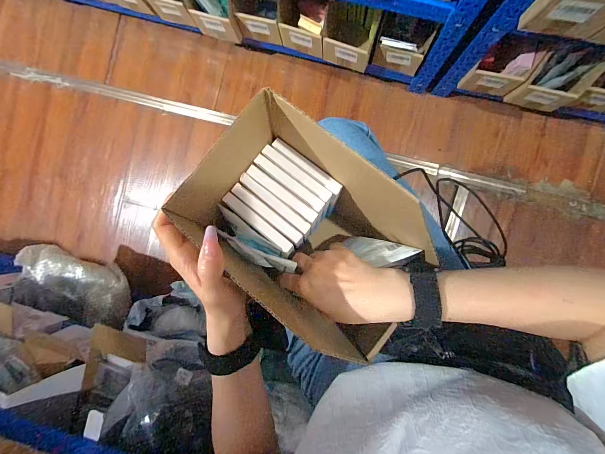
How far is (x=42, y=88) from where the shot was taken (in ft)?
3.822

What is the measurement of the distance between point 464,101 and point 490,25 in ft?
1.131

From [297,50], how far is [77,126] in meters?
0.904

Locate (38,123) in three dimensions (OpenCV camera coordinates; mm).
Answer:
(-1049, -411, 1179)

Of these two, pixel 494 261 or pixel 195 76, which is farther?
pixel 195 76

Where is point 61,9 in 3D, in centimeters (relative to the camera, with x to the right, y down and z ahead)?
(-96.2, -86.7, 118.1)

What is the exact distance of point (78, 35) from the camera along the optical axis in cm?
117.1

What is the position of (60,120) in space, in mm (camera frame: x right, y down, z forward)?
(-953, -420, 1168)

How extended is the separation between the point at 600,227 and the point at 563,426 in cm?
119.6

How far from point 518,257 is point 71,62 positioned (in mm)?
1832

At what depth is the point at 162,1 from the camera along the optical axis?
936 mm

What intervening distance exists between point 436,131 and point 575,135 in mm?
464

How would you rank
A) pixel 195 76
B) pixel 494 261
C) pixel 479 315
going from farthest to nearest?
pixel 195 76 → pixel 494 261 → pixel 479 315

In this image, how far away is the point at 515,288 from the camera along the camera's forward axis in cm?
26.3

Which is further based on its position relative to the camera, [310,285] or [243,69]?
[243,69]

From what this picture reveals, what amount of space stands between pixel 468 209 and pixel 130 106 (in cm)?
130.2

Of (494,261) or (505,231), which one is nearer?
(494,261)

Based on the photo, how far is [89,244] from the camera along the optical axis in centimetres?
116.1

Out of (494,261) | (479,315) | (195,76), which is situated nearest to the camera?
(479,315)

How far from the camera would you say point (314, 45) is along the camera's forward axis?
2.956 feet

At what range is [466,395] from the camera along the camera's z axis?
9.74 inches

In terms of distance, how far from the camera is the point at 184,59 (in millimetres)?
1107

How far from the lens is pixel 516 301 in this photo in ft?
0.862
